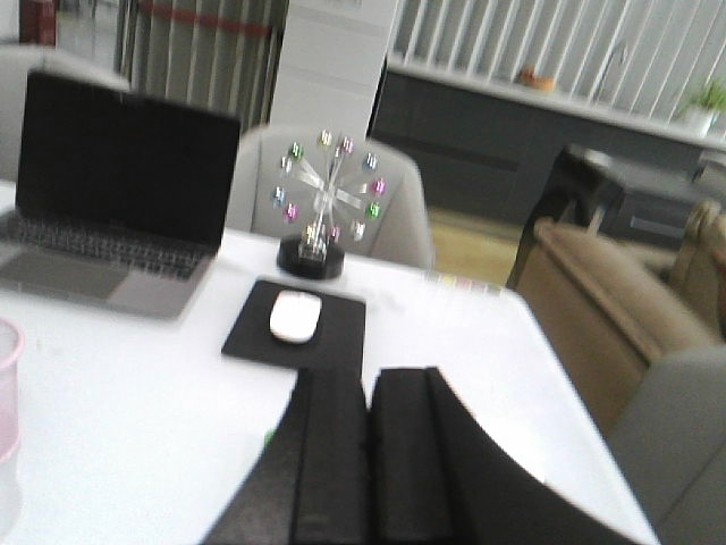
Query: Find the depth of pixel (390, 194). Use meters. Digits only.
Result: 1.080
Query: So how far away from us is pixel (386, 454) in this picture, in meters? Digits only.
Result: 0.090
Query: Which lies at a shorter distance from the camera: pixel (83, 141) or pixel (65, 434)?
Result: pixel (65, 434)
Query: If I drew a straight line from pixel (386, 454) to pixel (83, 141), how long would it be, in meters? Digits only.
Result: 0.839
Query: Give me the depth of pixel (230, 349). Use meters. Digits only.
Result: 0.639
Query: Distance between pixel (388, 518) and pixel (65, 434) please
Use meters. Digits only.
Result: 0.495
